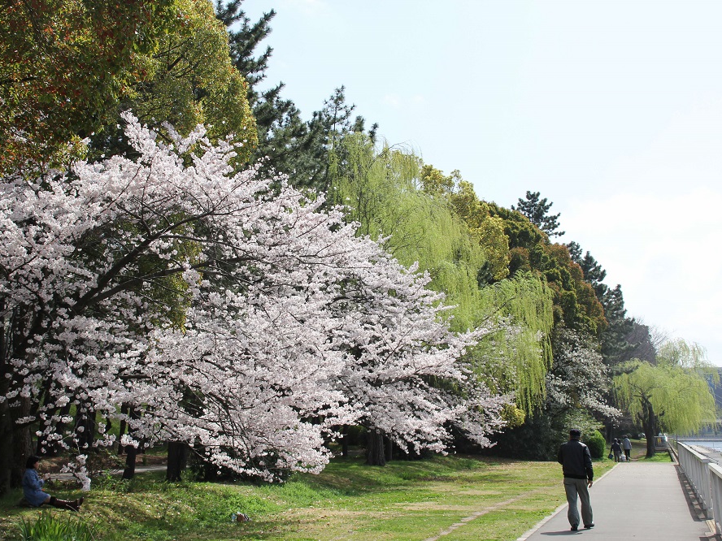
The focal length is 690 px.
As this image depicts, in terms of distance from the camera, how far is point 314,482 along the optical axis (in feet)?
60.7

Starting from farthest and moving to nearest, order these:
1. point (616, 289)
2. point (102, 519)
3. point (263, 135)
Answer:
point (616, 289) > point (263, 135) > point (102, 519)

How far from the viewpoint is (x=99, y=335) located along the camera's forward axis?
10.7 meters

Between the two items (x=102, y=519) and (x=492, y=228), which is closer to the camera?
(x=102, y=519)

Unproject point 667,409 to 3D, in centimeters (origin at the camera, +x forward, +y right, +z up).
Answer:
(4599, 2033, -926)

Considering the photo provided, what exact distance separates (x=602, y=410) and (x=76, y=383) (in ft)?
120

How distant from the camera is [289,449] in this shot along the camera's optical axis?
41.8ft

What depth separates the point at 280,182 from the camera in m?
19.6

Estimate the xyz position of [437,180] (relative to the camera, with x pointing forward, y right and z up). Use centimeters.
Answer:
(3207, 358, 419)

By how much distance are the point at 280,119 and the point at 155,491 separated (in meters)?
12.8

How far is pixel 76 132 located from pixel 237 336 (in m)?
4.81

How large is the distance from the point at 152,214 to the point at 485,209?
82.5 ft

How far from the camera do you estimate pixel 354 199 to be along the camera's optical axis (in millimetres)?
23031

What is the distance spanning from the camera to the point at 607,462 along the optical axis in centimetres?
3573

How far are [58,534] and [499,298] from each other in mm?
21145

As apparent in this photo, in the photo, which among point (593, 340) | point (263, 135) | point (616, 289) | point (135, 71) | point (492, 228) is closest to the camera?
point (135, 71)

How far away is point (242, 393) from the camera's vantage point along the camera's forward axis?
12.2 metres

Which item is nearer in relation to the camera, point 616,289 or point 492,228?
point 492,228

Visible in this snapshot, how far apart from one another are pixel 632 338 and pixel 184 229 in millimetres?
77100

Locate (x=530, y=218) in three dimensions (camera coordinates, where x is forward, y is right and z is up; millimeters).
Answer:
(64197, 15765, 4879)

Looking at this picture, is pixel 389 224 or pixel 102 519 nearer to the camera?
pixel 102 519

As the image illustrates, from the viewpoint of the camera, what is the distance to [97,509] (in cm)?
1122

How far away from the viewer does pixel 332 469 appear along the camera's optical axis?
2202 centimetres
